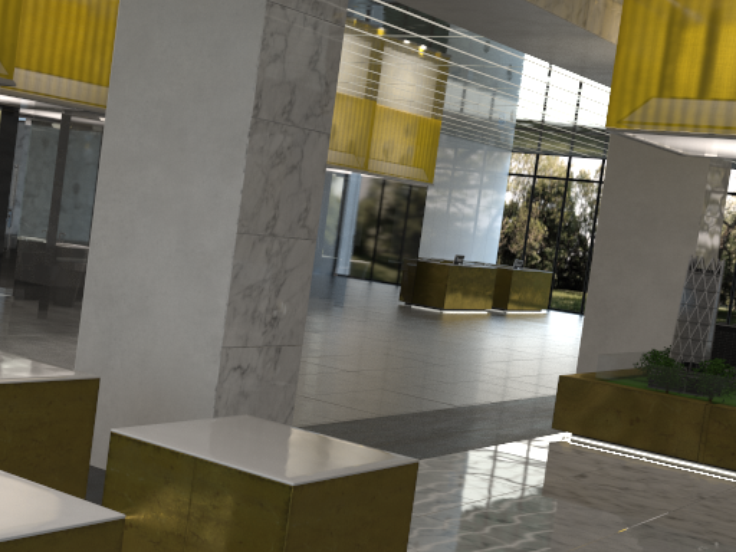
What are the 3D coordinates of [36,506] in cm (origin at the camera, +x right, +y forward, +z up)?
(-145, 537, -105)

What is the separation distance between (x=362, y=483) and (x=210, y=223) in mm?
3880

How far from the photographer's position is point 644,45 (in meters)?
17.3

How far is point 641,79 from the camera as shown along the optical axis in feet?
56.8

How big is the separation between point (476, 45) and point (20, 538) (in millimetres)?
19196

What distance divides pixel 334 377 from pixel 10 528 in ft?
51.6

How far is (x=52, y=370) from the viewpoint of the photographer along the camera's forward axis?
9280 mm

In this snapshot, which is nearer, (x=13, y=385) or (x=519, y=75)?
(x=13, y=385)

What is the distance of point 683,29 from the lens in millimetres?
17110

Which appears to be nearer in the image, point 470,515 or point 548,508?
point 470,515

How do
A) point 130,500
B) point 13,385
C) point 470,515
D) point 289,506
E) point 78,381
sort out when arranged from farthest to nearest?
point 470,515 → point 78,381 → point 13,385 → point 130,500 → point 289,506

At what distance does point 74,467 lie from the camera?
364 inches

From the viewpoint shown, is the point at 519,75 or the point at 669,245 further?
the point at 519,75

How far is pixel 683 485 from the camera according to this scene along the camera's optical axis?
15.9 metres

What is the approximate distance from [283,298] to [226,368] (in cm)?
102

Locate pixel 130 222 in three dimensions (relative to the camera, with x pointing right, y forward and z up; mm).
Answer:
(-2135, 11218, 490)

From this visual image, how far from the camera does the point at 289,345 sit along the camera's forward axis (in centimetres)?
1174

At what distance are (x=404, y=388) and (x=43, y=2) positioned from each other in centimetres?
843

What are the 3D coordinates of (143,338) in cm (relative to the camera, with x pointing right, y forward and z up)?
(-200, 1112, -58)

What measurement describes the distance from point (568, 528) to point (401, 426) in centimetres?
458

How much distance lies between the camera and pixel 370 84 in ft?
103

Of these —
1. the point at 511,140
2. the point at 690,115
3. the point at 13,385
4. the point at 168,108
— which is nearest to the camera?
the point at 13,385

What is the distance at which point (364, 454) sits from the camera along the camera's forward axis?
8024 mm
